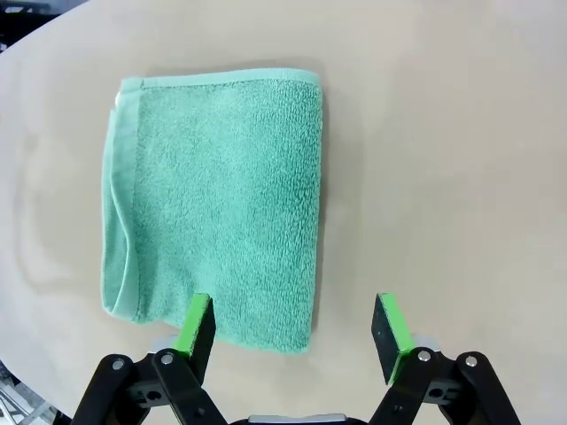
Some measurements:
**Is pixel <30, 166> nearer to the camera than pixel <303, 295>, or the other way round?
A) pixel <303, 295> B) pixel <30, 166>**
A

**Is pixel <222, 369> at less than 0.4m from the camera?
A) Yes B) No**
A

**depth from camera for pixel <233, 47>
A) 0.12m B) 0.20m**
B

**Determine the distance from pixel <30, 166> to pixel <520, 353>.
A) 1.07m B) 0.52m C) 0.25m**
B

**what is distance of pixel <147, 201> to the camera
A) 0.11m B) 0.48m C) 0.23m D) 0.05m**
C

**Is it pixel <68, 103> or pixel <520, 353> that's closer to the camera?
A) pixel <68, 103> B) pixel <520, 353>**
B

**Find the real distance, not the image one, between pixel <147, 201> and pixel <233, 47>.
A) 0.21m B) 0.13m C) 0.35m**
B

